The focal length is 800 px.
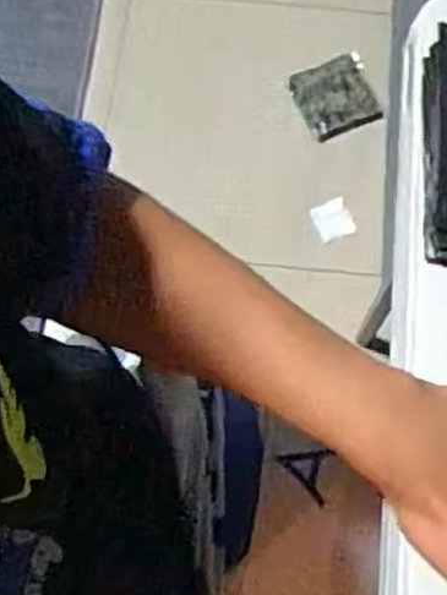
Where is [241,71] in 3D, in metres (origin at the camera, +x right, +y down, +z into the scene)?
(0.032, -0.400, 1.395)

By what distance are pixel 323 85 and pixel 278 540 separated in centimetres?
94.7

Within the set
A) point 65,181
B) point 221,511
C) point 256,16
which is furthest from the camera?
point 256,16

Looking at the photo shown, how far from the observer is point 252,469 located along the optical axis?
1.965ft

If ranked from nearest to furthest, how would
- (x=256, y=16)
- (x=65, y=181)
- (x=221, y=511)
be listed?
(x=65, y=181) < (x=221, y=511) < (x=256, y=16)

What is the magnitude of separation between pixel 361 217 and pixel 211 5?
533 millimetres

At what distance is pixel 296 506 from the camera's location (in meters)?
0.593

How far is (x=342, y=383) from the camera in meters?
0.414

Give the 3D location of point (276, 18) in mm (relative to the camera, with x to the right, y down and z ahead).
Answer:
(97, -513, 1445)

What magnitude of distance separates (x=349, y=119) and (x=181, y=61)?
0.320m

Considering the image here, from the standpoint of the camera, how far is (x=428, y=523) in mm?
404

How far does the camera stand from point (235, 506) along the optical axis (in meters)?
0.587

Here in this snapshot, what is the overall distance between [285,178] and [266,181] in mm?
33

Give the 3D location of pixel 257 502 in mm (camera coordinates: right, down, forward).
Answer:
(26, 149, 594)

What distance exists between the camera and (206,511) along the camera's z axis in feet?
1.890

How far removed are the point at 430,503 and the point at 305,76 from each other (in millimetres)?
1054

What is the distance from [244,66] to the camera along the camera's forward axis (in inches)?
55.48

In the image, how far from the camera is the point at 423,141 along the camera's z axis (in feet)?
1.729

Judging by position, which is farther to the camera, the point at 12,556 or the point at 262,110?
the point at 262,110

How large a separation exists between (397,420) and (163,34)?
117.8cm

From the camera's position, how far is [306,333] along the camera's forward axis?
425 millimetres

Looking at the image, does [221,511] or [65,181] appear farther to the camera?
[221,511]
